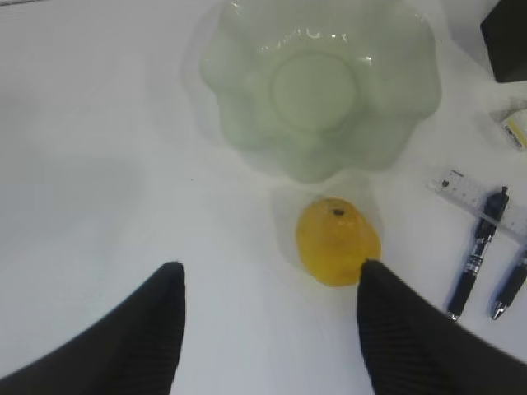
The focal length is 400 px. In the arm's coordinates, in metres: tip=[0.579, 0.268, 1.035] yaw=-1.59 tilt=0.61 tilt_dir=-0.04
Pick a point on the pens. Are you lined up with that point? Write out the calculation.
Pens: pixel (478, 247)
Spot straight below the gripper: (262, 287)
Error right in the image ≈ 0.198 m
Error up in the image ≈ 0.038 m
Image right, in the arm's axes = (cos(yaw), sin(yaw)) = (cos(-1.59), sin(-1.59)) = (-0.019, -1.000)
Image up, in the arm's axes = (-sin(yaw), cos(yaw)) = (1.000, -0.019)
Move = error right * image right + error up * image up = 0.198 * (-0.019, -1.000) + 0.038 * (1.000, -0.019) = (0.034, -0.199) m
New position = tip + move = (0.579, 0.268) + (0.034, -0.199) = (0.613, 0.069) m
Distance to move = sqrt(0.034^2 + (-0.199)^2) = 0.202 m
Lined up (within 0.02 m)? 0.202 >= 0.02, so no
